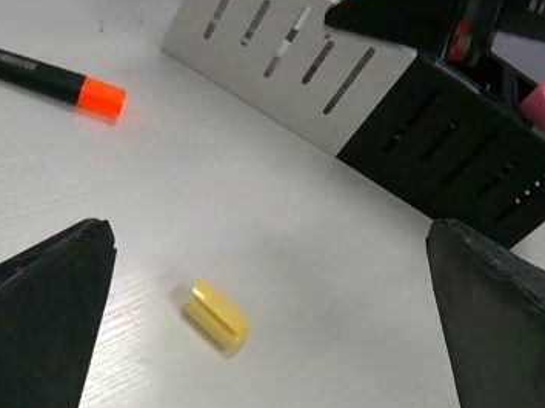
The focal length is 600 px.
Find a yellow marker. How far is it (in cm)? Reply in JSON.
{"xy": [211, 310], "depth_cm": 36.5}
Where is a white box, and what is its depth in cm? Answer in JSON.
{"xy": [245, 31], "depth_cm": 51.4}
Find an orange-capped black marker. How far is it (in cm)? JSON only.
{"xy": [94, 94], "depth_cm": 44.1}
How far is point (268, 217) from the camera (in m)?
0.468
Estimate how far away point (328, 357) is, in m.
0.407
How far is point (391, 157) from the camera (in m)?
0.549
